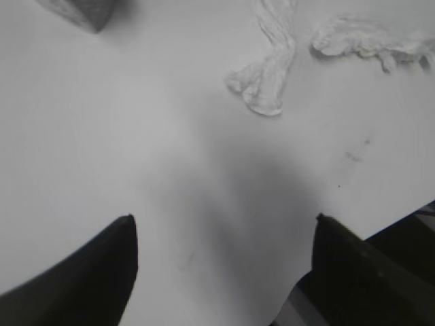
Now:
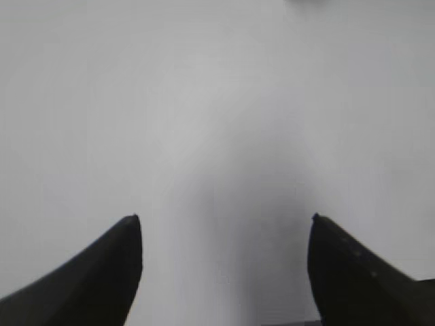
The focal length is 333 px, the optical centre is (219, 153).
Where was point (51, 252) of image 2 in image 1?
out of view
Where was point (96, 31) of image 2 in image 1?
out of view
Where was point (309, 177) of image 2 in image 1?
[181, 202]
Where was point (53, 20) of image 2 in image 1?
out of view
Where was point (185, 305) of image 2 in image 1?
out of view
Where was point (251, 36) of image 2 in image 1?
[60, 82]
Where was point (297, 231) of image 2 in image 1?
[190, 260]
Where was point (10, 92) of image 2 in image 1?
out of view
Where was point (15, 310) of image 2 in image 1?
on the gripper
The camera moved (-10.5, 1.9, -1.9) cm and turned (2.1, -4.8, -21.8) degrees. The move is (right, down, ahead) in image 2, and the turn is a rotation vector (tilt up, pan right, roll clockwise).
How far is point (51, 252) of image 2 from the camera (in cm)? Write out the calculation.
In image 1: out of view, so can't triangulate
Depth ≈ 30.8 cm
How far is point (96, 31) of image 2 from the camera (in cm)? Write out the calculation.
In image 1: out of view, so can't triangulate
Depth ≈ 30.5 cm
